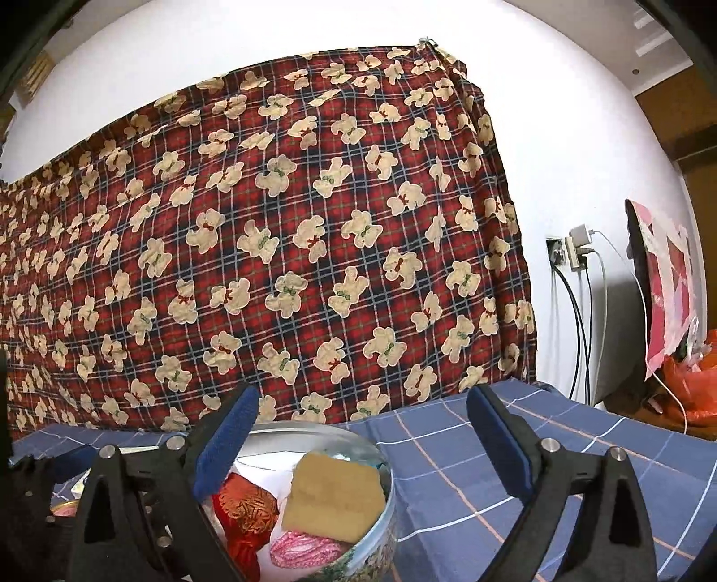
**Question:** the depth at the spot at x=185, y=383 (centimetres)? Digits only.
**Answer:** 40.7

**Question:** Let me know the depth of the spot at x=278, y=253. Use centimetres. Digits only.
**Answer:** 44.2

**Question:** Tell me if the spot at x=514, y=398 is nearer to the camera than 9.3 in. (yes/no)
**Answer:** no

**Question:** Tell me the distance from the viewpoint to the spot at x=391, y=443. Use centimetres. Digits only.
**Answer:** 36.7

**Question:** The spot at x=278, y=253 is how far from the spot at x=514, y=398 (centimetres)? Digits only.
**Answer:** 48.0

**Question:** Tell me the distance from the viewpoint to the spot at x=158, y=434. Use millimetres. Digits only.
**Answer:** 385

